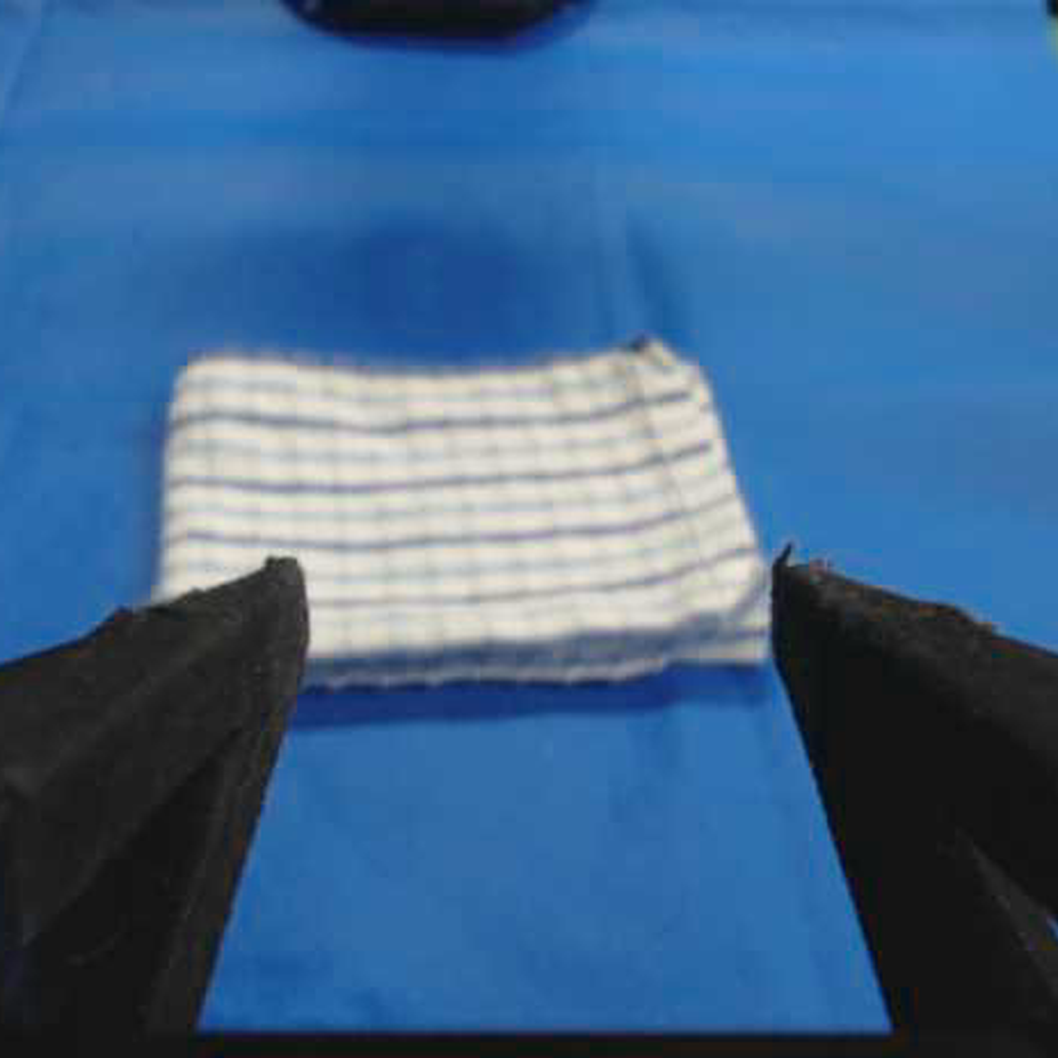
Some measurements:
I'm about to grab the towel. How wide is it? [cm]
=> 18.1
